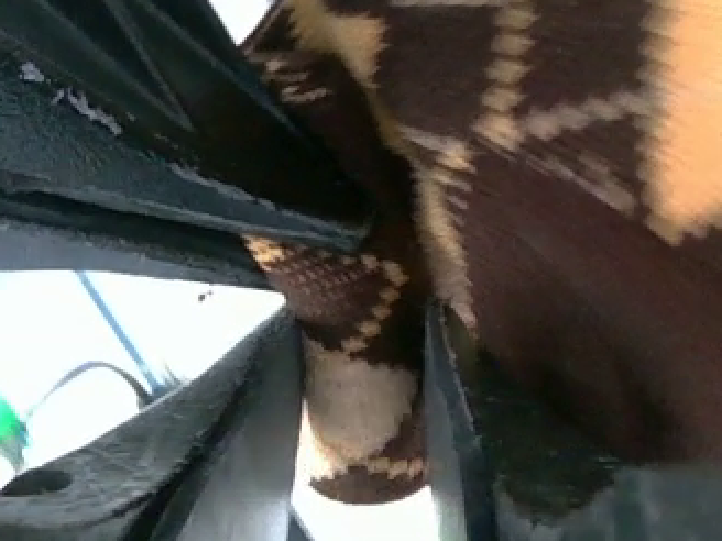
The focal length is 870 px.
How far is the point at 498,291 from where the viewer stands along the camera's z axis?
0.378 ft

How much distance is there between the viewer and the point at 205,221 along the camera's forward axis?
11.9 centimetres

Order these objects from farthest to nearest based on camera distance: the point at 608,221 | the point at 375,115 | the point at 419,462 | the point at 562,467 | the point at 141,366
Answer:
1. the point at 141,366
2. the point at 419,462
3. the point at 375,115
4. the point at 608,221
5. the point at 562,467

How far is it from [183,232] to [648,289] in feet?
0.21

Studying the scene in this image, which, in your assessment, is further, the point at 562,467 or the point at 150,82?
the point at 150,82

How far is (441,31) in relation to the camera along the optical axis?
0.334ft

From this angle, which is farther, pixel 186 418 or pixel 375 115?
pixel 375 115

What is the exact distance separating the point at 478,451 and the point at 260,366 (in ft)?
0.12

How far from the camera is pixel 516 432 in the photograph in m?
0.09

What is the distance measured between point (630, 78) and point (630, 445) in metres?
0.05

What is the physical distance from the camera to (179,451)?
0.280 ft

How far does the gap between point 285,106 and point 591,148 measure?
0.182ft

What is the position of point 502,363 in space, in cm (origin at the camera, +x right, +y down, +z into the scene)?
(2.0, 1.3, 12.0)

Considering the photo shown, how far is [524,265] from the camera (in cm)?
10.9

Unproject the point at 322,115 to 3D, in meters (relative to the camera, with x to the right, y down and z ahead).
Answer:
(-0.006, -0.024, 0.135)

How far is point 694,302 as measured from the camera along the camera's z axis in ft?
0.33

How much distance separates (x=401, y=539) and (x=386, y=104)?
187 millimetres

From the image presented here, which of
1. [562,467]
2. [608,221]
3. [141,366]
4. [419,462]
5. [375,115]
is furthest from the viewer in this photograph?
[141,366]

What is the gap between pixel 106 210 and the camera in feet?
0.38

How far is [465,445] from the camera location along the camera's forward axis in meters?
0.09

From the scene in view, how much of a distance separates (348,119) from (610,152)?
47 mm

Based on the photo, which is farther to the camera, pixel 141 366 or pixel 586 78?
pixel 141 366

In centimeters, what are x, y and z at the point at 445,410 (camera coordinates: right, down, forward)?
(1.0, 1.6, 10.0)
